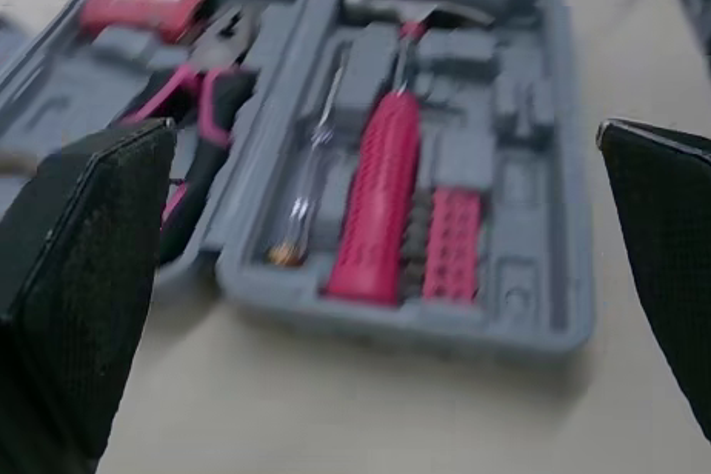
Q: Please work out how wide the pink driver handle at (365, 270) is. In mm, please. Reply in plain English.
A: A grasp on the pink driver handle at (365, 270) requires a jaw opening of about 22 millimeters.
